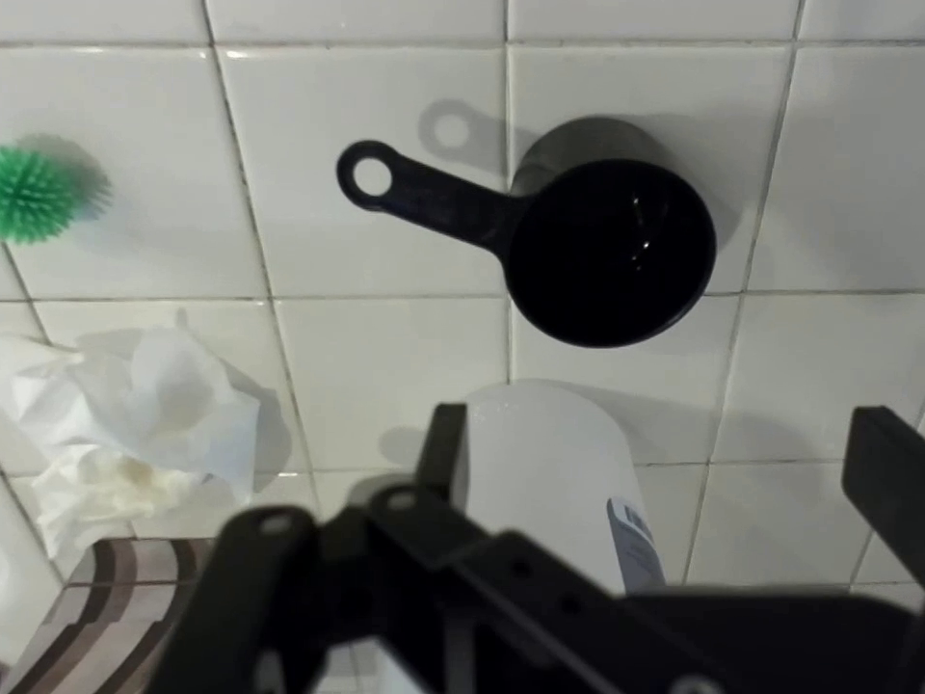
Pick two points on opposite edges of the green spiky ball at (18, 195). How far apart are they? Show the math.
Real size ≈ 3.7 cm
Endpoints: (2, 240), (36, 150)
Size in pixels = √((36 - 2)² + (240 - 150)²) = 96 px
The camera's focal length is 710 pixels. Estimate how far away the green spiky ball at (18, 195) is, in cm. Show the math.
Distance from the camera = focal length · real size / size in pixels = 710 · 3.7 / 96 = 27.4 cm
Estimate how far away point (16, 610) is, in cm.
44.2
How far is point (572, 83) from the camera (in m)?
0.28
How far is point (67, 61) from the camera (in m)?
0.27
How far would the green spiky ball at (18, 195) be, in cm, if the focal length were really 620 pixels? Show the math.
Distance from the camera = focal length · real size / size in pixels = 620 · 3.7 / 96 = 23.9 cm
